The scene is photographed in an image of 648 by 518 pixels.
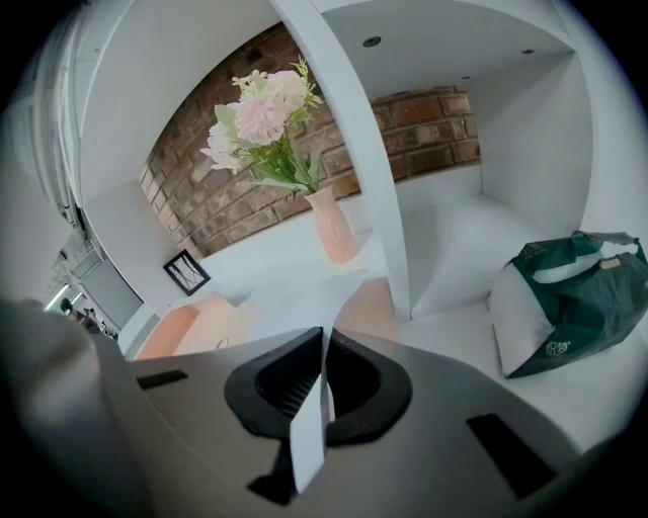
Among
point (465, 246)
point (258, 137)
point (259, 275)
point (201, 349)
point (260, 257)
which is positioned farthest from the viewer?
point (260, 257)

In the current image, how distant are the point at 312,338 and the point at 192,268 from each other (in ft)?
2.06

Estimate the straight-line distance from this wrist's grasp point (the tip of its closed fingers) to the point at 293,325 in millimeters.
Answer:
104

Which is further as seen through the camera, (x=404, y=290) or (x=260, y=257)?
(x=260, y=257)

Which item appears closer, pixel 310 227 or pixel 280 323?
pixel 280 323

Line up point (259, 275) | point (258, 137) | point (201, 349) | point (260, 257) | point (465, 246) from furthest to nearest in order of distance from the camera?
point (260, 257)
point (259, 275)
point (201, 349)
point (465, 246)
point (258, 137)

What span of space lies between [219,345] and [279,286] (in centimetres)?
15.8

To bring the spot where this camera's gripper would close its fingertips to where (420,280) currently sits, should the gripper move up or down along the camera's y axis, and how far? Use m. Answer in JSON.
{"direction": "up", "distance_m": 0.022}

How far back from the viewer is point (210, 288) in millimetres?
457

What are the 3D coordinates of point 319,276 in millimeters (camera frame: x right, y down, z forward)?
(-7, 39, 270)

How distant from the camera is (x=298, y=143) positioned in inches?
12.42

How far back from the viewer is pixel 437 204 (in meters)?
0.26

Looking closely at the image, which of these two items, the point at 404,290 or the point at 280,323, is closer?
the point at 404,290

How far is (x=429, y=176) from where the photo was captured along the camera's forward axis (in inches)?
9.60

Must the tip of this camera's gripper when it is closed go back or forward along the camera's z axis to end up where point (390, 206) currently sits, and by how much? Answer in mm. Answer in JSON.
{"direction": "back", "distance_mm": 24}

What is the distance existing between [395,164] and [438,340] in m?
0.36

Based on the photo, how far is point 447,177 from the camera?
23.5 centimetres

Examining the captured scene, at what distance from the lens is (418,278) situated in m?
0.17

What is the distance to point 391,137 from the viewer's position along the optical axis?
277mm

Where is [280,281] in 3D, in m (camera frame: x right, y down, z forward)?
(-0.088, 0.055, 0.305)

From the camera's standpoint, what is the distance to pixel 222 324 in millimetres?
262

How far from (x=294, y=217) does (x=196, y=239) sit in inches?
18.48

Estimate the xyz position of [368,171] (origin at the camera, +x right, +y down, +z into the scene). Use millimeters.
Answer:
(24, -44, 73)

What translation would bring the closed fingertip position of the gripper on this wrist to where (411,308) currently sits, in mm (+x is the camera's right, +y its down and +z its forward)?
(99, 2, 35)

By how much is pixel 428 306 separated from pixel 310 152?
38.3cm

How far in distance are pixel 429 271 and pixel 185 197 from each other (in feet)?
2.41

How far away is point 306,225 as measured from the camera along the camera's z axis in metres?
0.35
